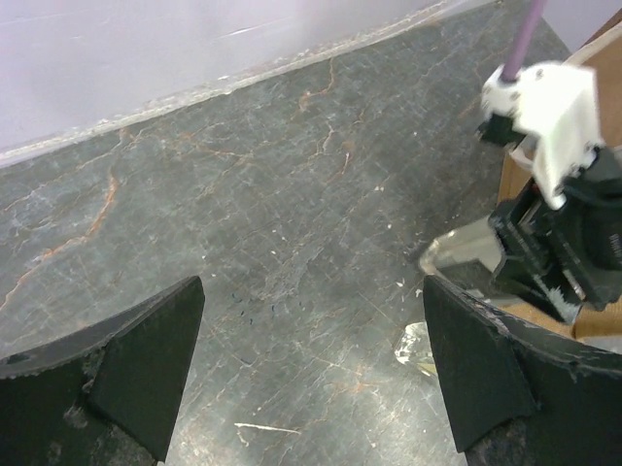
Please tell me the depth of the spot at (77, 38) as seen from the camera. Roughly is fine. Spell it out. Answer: thirty-four centimetres
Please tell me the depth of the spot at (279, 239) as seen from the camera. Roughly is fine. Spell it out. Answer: forty-five centimetres
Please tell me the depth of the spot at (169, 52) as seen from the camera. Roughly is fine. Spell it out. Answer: forty centimetres
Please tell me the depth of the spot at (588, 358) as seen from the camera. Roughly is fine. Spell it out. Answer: seven centimetres
